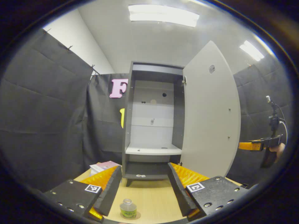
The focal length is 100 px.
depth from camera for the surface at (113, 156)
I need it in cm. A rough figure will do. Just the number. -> 108
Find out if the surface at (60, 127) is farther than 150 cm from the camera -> no
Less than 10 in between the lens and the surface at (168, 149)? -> no
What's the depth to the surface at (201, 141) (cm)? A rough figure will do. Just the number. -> 40
